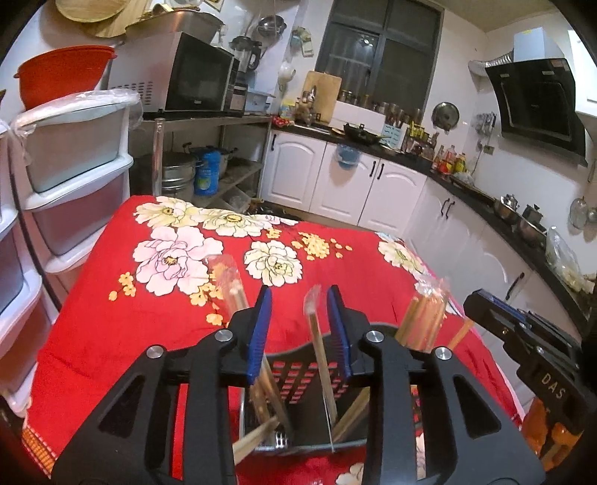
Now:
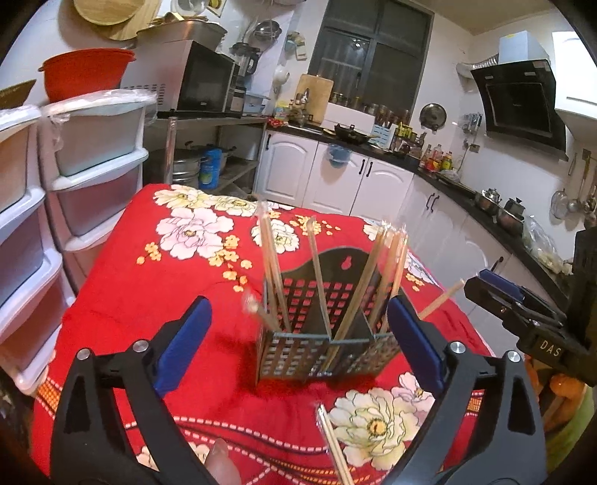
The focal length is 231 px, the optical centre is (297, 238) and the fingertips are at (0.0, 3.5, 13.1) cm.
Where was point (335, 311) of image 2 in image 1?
[340, 389]
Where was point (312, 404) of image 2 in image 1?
[309, 483]
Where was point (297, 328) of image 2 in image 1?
[292, 404]
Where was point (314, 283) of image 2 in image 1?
[315, 365]
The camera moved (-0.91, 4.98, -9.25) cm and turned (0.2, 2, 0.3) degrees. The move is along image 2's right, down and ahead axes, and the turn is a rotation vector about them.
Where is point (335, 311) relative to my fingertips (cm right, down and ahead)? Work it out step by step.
Match in image 1: (340, 389)
Lens distortion: too large to triangulate
Estimated depth ≈ 28.5 cm
Right of the camera ≈ 4.9 cm
Down from the camera ≈ 9.5 cm
From the fingertips = (right, down, depth) − fingertips = (4.9, 9.5, 28.5) − (0.0, 3.5, 13.1) = (4.9, 6.0, 15.4) cm
Would the fingertips close on that exact spot? no
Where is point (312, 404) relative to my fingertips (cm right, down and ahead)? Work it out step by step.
Match in image 1: (309, 483)
Lens distortion: too large to triangulate
Estimated depth ≈ 22.3 cm
Right of the camera ≈ 1.7 cm
Down from the camera ≈ 20.0 cm
From the fingertips = (right, down, depth) − fingertips = (1.7, 20.0, 22.3) − (0.0, 3.5, 13.1) = (1.7, 16.5, 9.2) cm
Would the fingertips close on that exact spot? no
